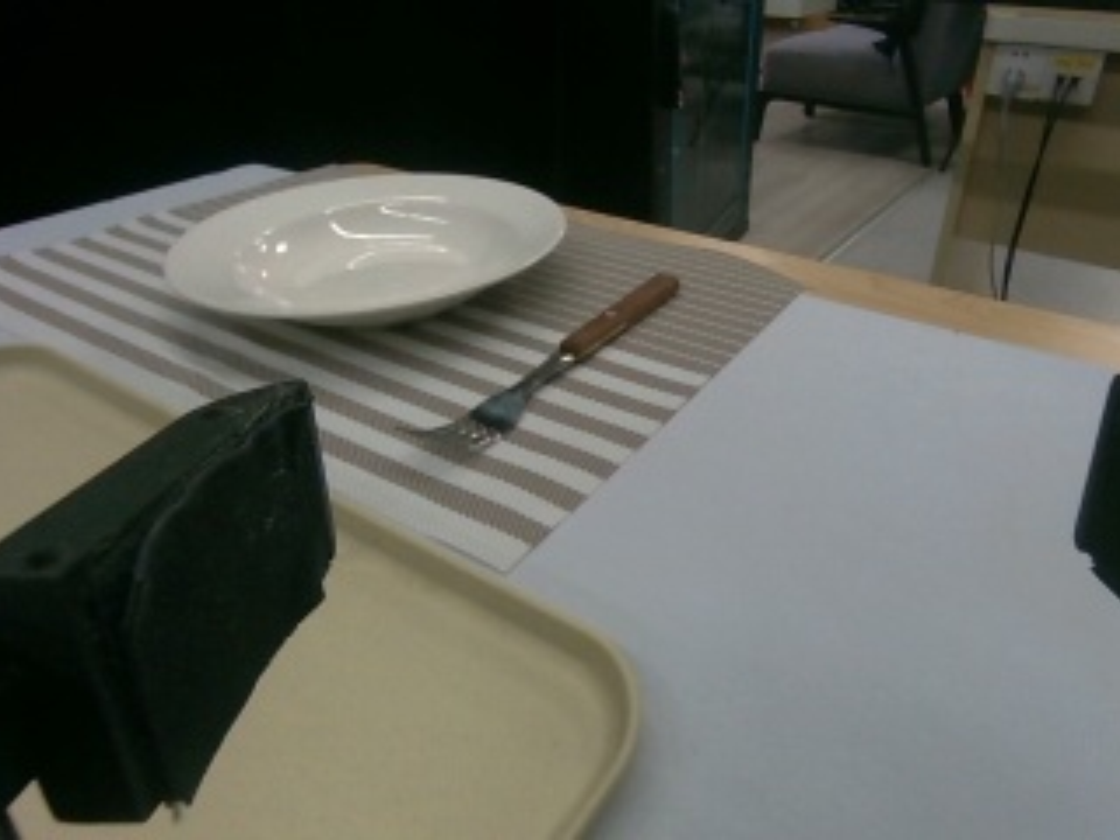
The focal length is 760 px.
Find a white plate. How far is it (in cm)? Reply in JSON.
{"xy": [358, 253], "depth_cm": 47.2}
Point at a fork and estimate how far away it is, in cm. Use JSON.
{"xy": [477, 428], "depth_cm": 32.8}
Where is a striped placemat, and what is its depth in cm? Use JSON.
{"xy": [75, 292], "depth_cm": 44.0}
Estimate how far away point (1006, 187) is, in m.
1.396
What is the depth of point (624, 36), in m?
1.445
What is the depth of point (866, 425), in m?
0.333
